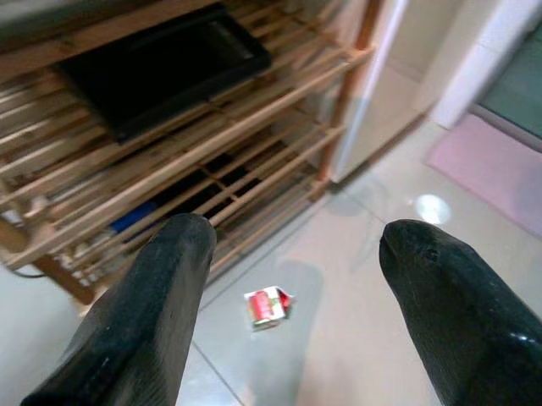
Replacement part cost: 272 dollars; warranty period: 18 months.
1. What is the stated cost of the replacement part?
272 dollars
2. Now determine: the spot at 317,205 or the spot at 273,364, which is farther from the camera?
the spot at 317,205
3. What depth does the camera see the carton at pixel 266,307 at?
It's about 72.5 centimetres away.
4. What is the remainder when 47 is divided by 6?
Five
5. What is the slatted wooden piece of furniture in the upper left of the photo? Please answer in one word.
Rack
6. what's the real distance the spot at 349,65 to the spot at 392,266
Estimated: 55.5 centimetres.
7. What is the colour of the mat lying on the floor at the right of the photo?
Pink
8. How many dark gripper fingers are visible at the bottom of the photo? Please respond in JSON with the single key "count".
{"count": 2}
